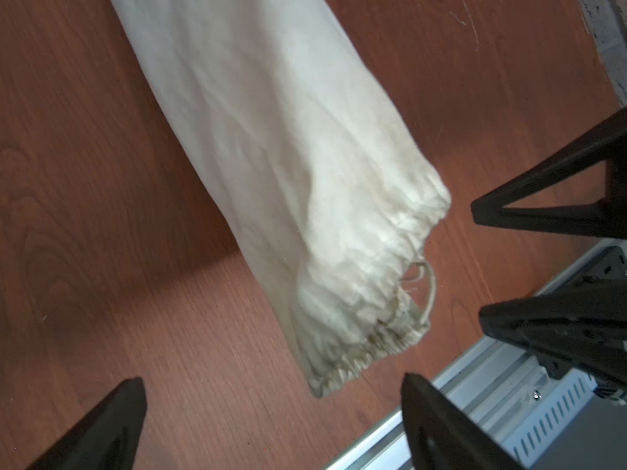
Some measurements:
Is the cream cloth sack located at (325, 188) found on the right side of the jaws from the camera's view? Yes.
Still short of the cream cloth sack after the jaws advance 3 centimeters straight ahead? Yes.
